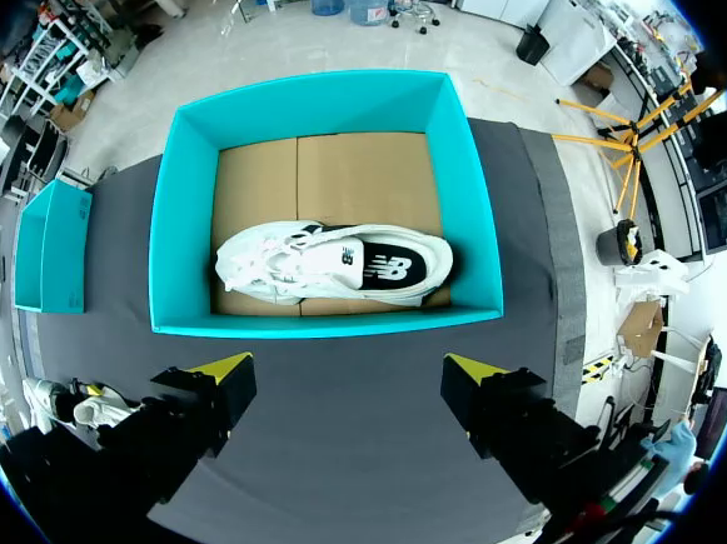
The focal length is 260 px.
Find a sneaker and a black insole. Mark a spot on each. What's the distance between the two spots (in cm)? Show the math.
Sneaker: at (275, 261), depth ≈ 28.4 cm
Black insole: at (393, 266), depth ≈ 31.3 cm
Difference in the image plane ≈ 13.4 cm
Depth difference = 31.3 − 28.4 = 2.9 cm
Straight-line distance = √(difference in the image plane² + depth difference²) = √(13.4² + 2.9²) = 13.7 cm
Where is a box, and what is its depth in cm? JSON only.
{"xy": [409, 101], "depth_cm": 31.0}
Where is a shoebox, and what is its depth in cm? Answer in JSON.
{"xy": [328, 148], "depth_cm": 38.5}
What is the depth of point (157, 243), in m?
0.241
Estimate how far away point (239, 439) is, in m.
0.337
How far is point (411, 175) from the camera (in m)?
0.377
